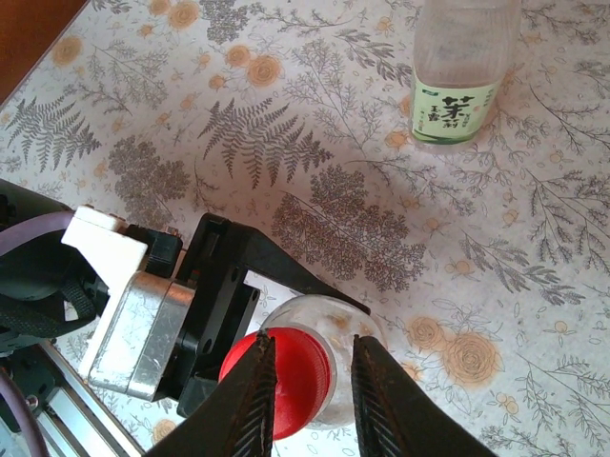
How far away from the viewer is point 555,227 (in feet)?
1.052

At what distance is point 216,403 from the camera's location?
61 mm

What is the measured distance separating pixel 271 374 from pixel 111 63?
0.522 m

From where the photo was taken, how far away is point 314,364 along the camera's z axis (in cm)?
10.7

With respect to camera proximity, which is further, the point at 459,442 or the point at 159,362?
the point at 159,362

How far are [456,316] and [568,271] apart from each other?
0.329 ft

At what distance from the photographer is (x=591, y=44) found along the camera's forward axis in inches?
13.67

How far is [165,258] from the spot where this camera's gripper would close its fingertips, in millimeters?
80

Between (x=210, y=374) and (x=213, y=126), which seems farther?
(x=213, y=126)

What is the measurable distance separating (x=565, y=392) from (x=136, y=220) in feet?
1.443

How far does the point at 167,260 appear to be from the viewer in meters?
0.147

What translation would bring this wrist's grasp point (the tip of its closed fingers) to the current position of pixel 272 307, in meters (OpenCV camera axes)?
(-0.035, 0.041, 0.264)

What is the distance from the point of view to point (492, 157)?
34.5 centimetres

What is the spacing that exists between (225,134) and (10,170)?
301mm

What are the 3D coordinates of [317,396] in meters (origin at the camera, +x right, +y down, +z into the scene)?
(0.003, 0.047, 0.106)

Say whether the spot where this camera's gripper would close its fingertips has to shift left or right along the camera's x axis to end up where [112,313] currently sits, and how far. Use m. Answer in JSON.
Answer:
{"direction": "left", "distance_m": 0.071}

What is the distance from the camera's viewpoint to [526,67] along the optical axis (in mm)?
356

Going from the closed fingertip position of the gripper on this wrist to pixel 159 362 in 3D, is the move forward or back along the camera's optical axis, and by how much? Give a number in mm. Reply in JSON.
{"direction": "forward", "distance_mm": 34}

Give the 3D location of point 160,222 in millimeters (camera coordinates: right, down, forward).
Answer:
(-161, -11, 409)

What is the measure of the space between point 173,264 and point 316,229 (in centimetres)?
22.8

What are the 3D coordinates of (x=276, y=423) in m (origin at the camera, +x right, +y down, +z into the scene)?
(-0.008, 0.053, 0.102)

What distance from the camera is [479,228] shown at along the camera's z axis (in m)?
0.334

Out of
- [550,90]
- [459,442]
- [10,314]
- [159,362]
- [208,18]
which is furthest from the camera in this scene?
[208,18]

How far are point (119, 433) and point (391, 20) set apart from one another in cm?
51.4

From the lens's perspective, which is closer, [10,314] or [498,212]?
[10,314]

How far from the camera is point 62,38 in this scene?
0.506 m

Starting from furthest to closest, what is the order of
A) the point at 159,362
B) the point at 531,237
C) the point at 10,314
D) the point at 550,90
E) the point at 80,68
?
1. the point at 80,68
2. the point at 550,90
3. the point at 531,237
4. the point at 10,314
5. the point at 159,362
